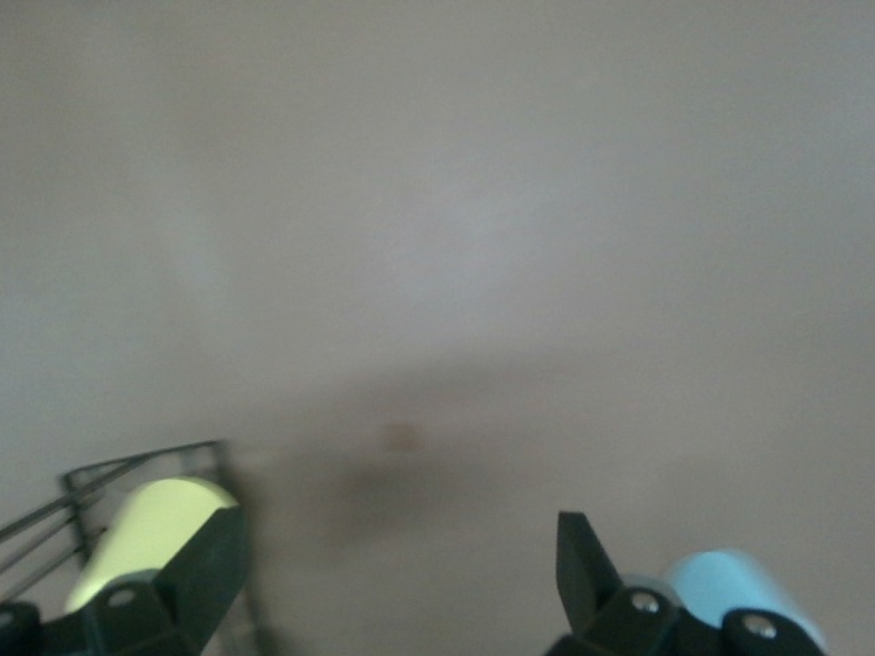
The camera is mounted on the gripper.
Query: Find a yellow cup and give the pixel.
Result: column 151, row 532
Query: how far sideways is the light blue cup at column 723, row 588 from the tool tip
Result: Roughly 9.0 inches to the right for the light blue cup at column 723, row 588.
